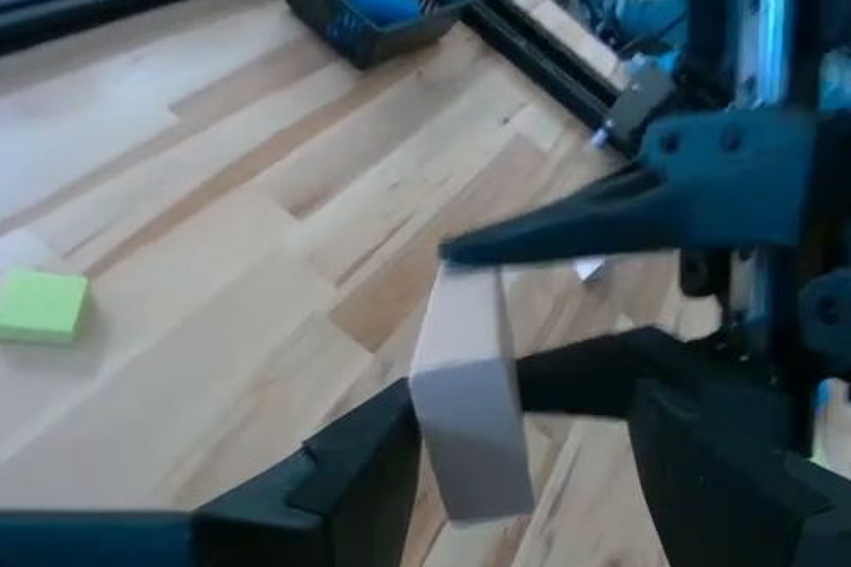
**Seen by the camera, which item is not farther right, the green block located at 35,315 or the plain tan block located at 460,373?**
the green block

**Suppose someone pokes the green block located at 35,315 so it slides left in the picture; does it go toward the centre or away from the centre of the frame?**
away from the centre

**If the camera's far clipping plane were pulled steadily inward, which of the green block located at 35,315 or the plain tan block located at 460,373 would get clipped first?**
the green block

